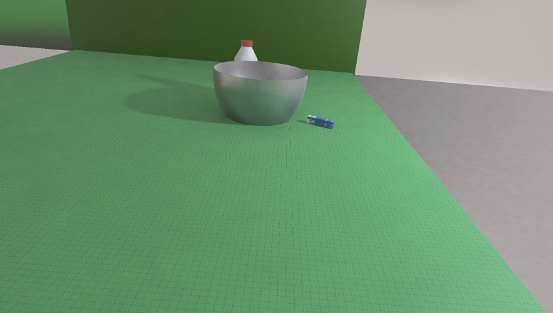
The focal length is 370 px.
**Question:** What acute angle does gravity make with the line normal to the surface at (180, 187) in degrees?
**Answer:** 0

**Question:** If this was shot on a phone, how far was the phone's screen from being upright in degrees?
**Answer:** 24

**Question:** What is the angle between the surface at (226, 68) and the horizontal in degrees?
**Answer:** 88

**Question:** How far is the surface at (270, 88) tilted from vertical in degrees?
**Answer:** 3

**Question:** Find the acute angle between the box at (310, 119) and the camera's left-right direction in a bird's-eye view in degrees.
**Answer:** 30

